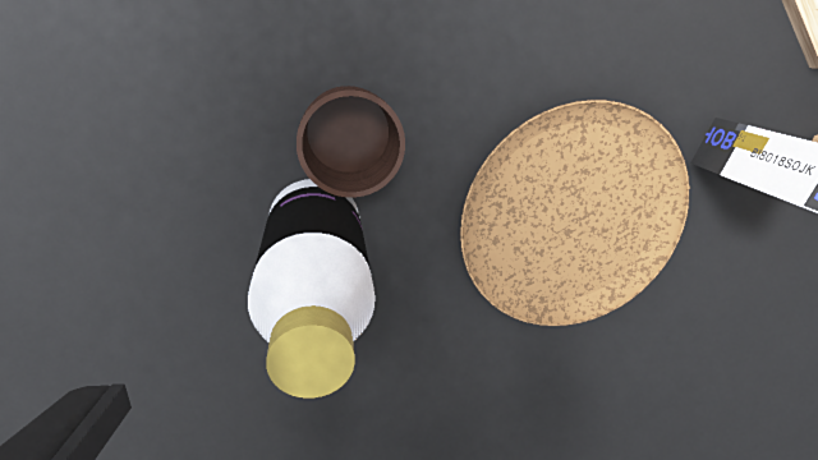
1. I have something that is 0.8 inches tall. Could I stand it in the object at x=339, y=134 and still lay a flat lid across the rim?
Yes.
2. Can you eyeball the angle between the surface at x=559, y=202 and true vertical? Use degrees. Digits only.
90
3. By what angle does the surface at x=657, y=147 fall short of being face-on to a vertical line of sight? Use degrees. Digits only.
28
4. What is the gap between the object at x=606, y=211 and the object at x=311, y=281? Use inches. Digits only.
2.3
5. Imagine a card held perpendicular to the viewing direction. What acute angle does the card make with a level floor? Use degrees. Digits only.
24
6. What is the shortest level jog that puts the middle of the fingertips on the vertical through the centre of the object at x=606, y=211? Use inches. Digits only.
5.6
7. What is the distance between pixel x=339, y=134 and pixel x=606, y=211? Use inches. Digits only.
6.8
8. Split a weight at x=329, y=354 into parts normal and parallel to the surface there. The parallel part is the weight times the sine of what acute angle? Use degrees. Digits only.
0
